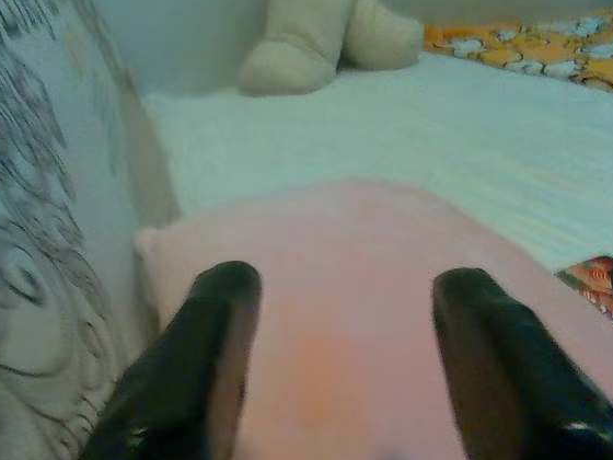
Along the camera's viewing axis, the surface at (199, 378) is 61mm out.
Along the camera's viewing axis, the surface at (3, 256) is 133mm out.
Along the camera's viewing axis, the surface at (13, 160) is 181mm out.
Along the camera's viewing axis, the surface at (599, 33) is 1072mm out.
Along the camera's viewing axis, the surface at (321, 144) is 729mm out.
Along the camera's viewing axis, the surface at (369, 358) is 194mm out.
